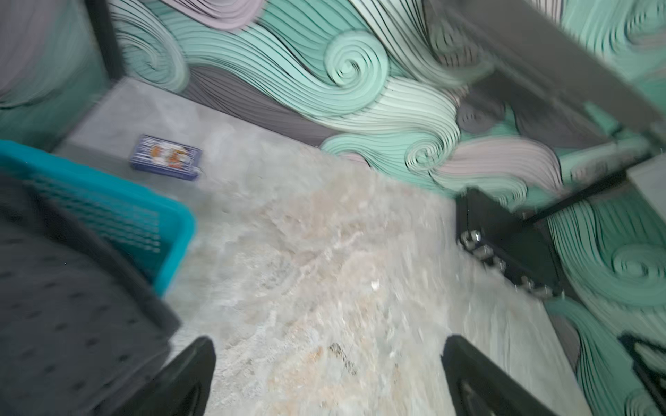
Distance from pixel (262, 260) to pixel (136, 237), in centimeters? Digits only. 17
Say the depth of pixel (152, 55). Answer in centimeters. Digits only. 48
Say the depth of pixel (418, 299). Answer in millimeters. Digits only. 488
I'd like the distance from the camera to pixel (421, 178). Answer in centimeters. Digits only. 68
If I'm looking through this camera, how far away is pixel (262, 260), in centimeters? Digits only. 39
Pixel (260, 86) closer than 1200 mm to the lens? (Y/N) Y
